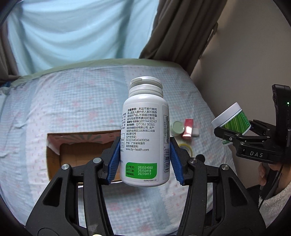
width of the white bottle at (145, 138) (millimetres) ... 43
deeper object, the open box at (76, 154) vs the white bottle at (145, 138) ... open box
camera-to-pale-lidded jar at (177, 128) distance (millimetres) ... 504
